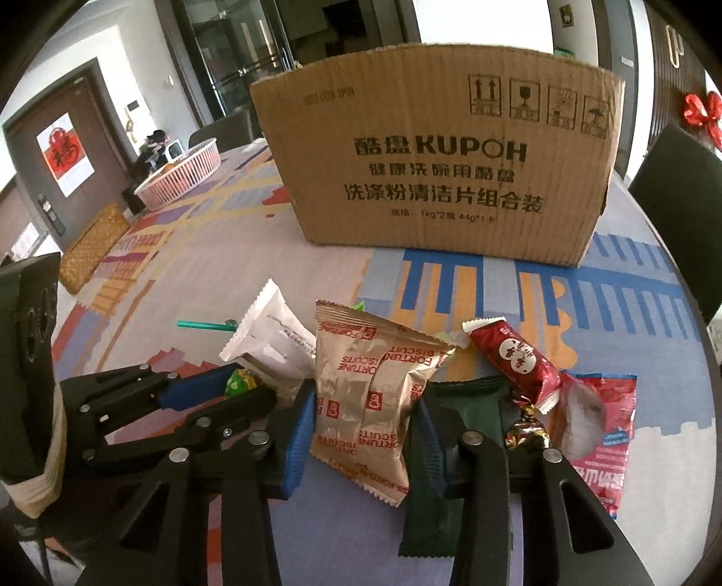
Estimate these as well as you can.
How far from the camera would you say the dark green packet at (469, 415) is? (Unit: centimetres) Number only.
11.9
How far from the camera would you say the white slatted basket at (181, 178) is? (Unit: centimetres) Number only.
47.4
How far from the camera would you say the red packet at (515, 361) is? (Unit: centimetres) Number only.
12.2
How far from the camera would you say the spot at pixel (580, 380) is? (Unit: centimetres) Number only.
11.5
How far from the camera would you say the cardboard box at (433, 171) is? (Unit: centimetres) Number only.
15.1
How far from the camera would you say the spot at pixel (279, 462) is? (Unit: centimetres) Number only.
6.6
